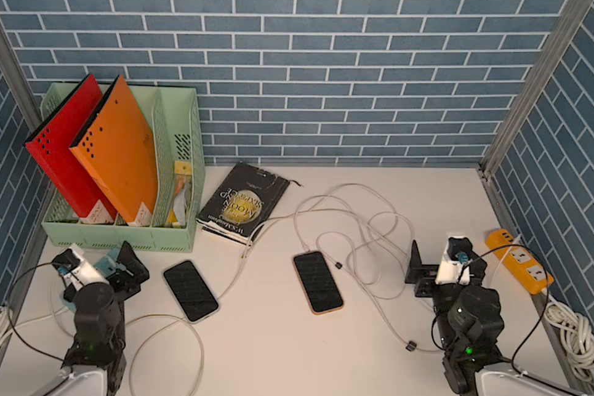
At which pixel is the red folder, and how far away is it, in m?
(48, 146), 0.876 m
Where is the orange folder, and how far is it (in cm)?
(122, 146), 100.5 cm
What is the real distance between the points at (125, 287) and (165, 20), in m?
0.558
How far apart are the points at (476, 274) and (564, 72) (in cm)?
54.5
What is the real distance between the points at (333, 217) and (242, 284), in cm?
28.9
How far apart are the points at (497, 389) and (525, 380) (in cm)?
4.4
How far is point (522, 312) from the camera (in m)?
0.973
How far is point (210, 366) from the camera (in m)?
0.901
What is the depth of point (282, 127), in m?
1.180
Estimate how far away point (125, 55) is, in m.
1.017
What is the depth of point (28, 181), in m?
1.132
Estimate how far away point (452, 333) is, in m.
0.703
